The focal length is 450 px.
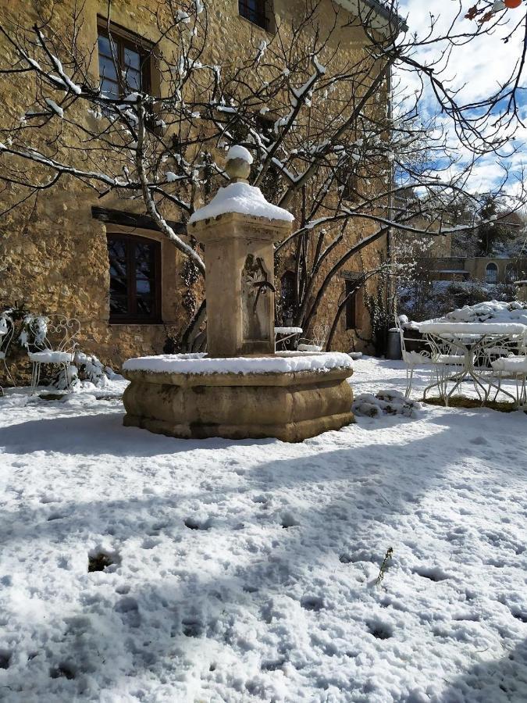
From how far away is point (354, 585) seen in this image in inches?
56.0

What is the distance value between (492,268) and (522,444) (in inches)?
1104

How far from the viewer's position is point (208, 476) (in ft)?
7.42

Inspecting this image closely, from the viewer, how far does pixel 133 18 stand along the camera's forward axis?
22.9 feet

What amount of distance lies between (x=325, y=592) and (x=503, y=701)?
1.68 feet

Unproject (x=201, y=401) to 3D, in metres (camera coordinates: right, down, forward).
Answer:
(-0.41, 0.33, 2.93)

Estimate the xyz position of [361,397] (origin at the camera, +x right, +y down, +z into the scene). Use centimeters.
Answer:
(94, 44, 428)

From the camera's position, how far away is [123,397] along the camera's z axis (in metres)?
3.42

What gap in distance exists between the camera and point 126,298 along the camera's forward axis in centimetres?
734

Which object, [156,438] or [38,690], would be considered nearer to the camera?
[38,690]

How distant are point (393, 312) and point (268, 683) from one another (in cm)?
1168

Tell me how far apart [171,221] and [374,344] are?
6349 millimetres

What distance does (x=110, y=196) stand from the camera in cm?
679

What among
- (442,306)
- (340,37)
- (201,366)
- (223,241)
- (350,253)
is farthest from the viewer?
(442,306)

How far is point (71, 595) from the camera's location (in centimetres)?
132

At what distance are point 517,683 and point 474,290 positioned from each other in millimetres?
21444

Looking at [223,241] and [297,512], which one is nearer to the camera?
[297,512]

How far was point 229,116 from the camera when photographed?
6559 millimetres

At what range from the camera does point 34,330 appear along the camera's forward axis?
5.84 metres

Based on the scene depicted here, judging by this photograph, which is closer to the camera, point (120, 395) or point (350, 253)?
point (120, 395)

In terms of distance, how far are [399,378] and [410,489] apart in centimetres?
525

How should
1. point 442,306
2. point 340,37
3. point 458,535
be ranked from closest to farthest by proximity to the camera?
1. point 458,535
2. point 340,37
3. point 442,306

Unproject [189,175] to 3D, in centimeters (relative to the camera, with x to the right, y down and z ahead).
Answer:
(-96, -228, 578)
